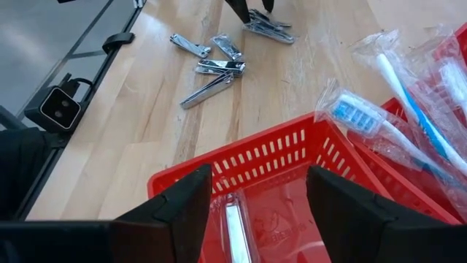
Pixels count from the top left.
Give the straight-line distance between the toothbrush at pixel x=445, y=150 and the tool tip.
13.3 centimeters.
